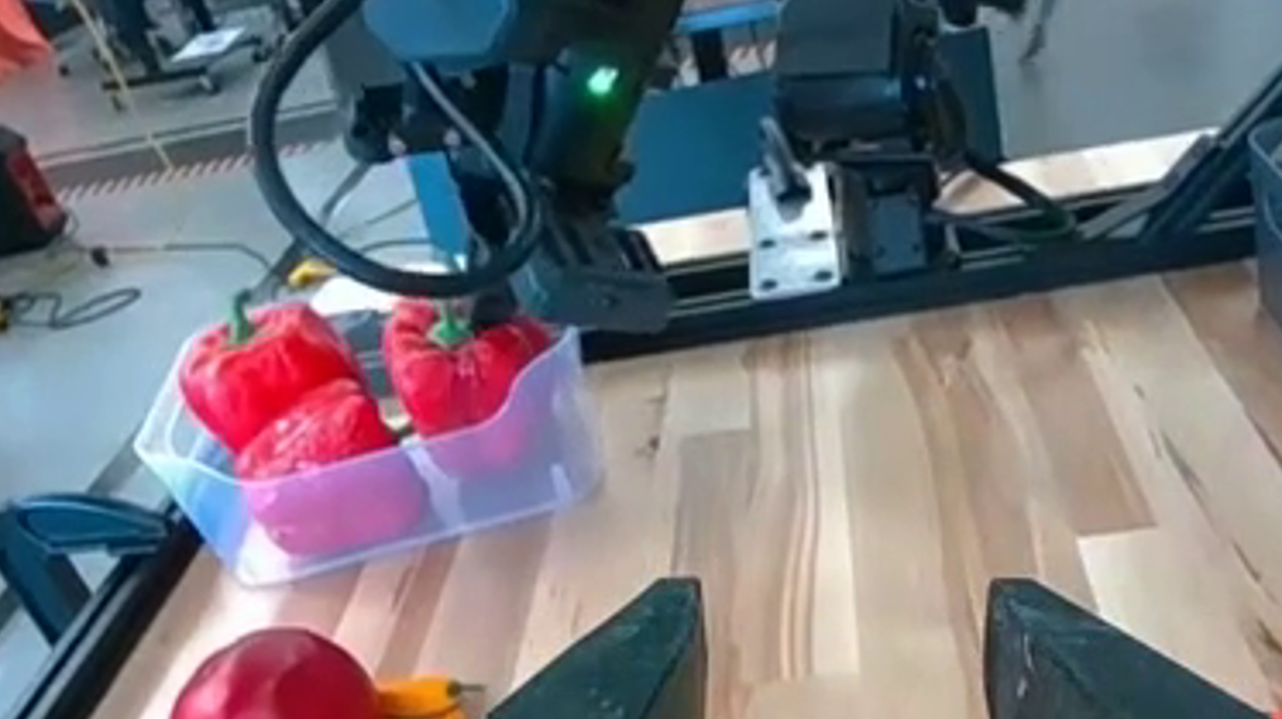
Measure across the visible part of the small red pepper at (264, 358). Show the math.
True size ≈ 7.3 cm
Edges: (186, 399), (327, 326)
Size in pixels = √((327 - 186)² + (399 - 326)²) = 159 px
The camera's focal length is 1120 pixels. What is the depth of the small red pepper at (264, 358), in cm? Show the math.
Depth = focal length × true size / size in pixels = 1120 × 7.3 / 159 = 51.4 cm
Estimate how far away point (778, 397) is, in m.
0.56
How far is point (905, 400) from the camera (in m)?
0.54
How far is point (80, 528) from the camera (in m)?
0.52
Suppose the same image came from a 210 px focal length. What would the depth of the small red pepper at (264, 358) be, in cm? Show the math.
Depth = focal length × true size / size in pixels = 210 × 7.3 / 159 = 9.6 cm
